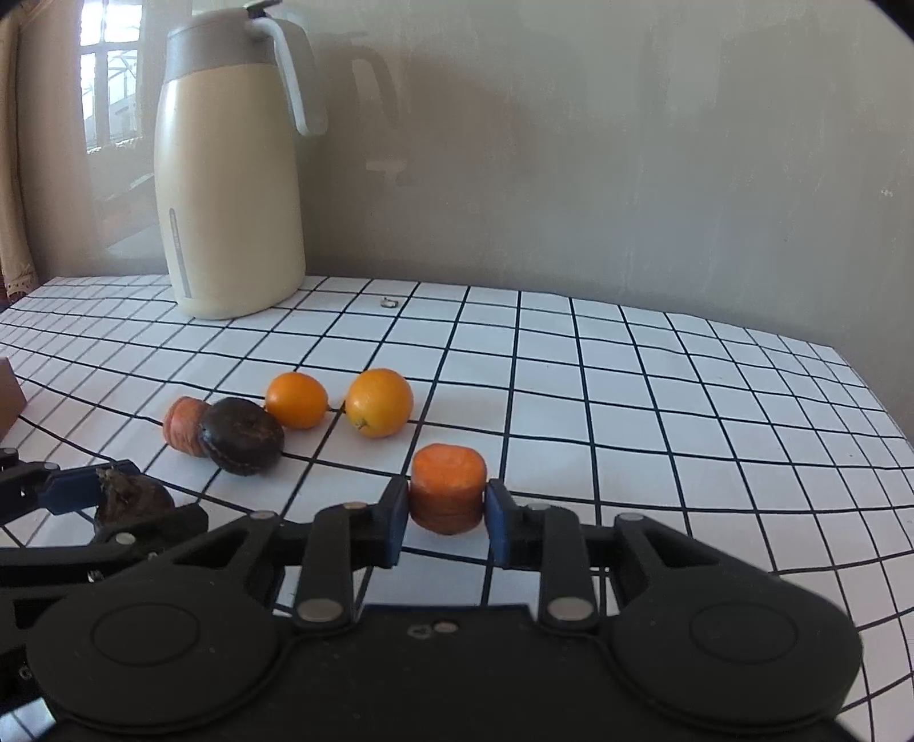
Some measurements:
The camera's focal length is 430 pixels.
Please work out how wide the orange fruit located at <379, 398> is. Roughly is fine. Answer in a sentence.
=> To grasp the orange fruit located at <379, 398>, the gripper must open about 3 cm.
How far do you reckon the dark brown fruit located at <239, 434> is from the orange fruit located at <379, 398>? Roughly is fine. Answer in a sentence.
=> The actual distance between the dark brown fruit located at <239, 434> and the orange fruit located at <379, 398> is close to 7 cm.
